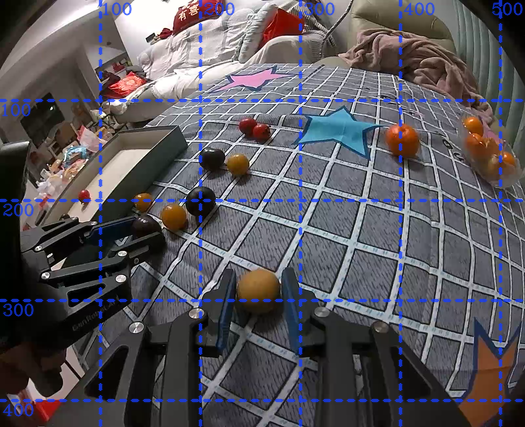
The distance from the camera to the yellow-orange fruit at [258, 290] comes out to one hundred five millimetres.
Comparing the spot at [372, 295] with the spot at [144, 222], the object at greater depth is the spot at [144, 222].
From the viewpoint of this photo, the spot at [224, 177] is one hundred ninety-seven millimetres away.
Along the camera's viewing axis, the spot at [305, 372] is ninety millimetres out.
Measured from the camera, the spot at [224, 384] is ninety-three millimetres away.
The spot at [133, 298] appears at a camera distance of one hundred thirty-eight millimetres.
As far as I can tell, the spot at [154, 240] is one hundred forty-six millimetres from the camera.
